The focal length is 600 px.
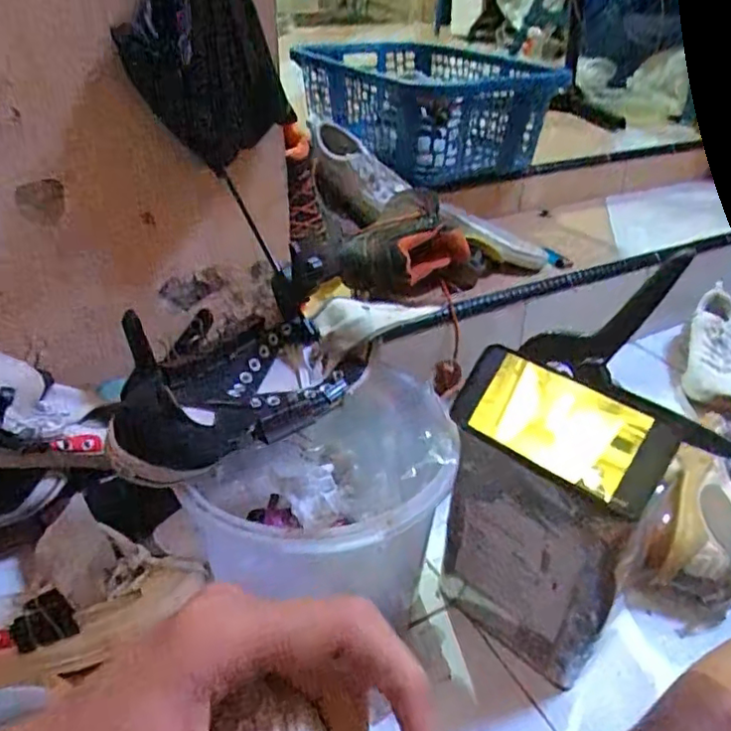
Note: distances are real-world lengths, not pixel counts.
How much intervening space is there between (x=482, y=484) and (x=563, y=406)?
4.25 inches

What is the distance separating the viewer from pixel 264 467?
2.134ft

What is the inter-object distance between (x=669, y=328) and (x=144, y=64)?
0.968m

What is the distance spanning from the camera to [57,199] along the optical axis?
2.244ft

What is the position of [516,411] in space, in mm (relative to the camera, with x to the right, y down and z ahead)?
(124, 38, 494)

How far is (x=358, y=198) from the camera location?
3.204 feet

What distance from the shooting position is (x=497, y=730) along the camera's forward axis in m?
0.537

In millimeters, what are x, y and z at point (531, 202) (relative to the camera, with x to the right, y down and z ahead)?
(332, -326, 1207)

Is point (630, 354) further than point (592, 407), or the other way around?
point (630, 354)

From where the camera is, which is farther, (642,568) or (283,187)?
(283,187)

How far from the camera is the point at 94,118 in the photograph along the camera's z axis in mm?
615

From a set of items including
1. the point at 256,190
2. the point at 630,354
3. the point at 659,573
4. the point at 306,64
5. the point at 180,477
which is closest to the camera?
the point at 180,477

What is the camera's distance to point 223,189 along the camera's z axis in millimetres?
752

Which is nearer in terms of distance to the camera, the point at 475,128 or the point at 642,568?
the point at 642,568

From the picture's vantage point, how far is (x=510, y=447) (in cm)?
48.7

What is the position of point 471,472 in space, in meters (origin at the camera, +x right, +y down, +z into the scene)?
(0.095, 0.095, 0.540)

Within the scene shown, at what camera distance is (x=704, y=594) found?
1.953 ft

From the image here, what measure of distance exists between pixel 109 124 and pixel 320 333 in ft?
1.036

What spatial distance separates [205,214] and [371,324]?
12.87 inches

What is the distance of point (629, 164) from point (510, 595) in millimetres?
1015

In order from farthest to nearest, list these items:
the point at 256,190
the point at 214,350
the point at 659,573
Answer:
1. the point at 256,190
2. the point at 659,573
3. the point at 214,350

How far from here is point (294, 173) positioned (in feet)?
2.740

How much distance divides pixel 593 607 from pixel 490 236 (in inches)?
24.22
